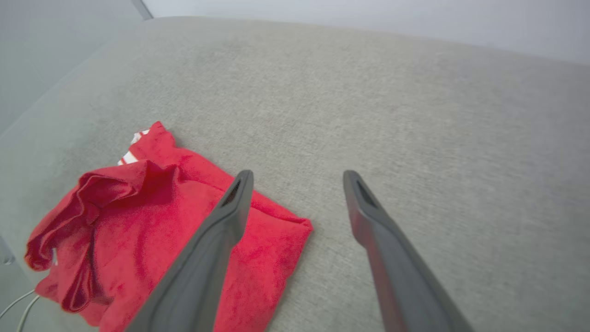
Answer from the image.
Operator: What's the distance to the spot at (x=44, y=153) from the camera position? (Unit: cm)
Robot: Close to 29.8 cm.
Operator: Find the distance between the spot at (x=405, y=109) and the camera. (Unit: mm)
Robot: About 227 mm from the camera.
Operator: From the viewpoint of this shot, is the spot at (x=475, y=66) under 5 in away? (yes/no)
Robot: no
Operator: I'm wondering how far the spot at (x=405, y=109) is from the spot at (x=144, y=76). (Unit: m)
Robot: approx 0.382 m
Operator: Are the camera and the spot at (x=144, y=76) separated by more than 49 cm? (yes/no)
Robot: no
